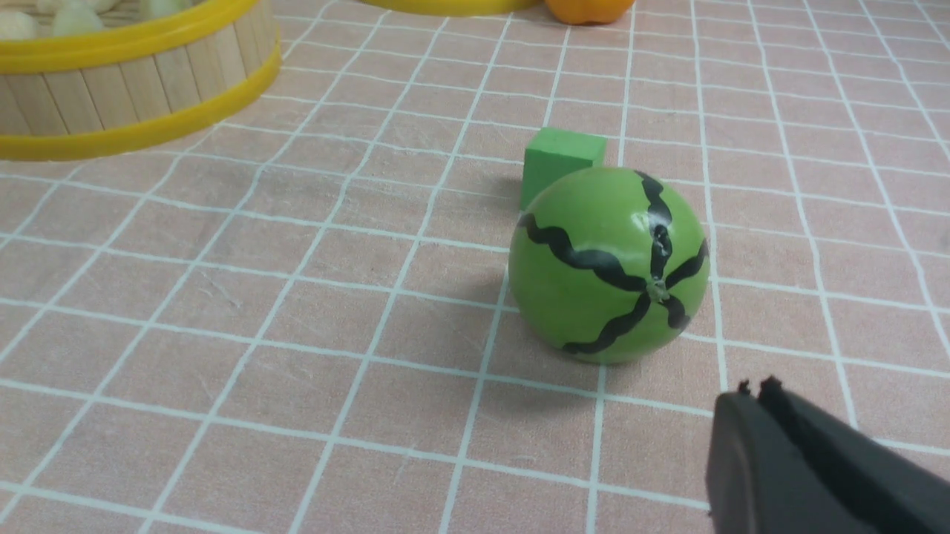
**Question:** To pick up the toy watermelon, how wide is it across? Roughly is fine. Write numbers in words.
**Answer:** seventy-one millimetres

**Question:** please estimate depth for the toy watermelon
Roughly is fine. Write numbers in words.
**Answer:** two hundred twenty-six millimetres

